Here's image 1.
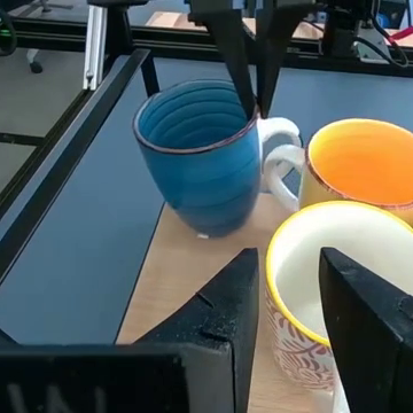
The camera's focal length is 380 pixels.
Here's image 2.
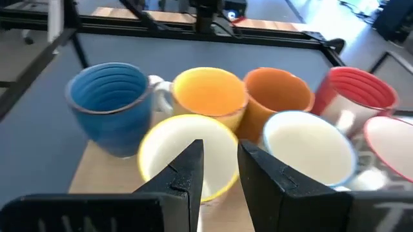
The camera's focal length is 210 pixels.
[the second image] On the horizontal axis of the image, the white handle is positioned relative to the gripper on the right.
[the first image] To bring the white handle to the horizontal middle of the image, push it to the left.
